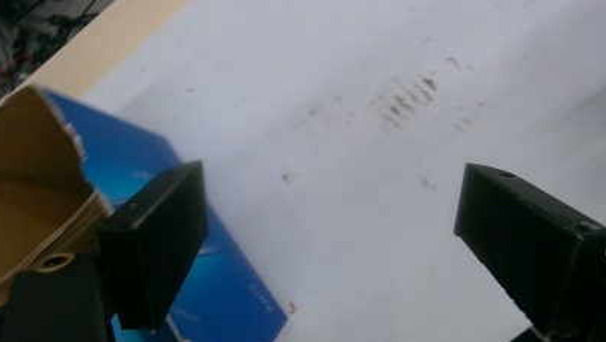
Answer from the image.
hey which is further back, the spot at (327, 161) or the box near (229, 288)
The spot at (327, 161)
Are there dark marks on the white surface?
Yes, there are.
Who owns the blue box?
Can't tell from the photo.
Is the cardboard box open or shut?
The box is open.
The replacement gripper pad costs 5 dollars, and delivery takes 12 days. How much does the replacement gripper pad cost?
The replacement gripper pad costs 5 dollars.
